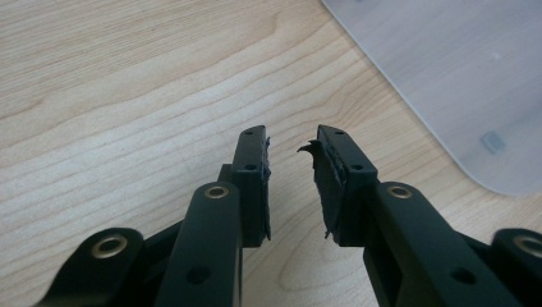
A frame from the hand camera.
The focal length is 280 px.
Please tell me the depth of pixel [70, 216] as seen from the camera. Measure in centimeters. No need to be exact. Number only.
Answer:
12
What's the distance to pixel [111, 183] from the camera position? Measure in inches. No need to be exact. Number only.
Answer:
5
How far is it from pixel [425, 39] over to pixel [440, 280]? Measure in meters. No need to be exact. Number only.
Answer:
0.17
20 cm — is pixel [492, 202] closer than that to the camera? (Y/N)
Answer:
Y
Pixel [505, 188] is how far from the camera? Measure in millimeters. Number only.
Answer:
139
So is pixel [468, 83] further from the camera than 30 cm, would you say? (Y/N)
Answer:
N
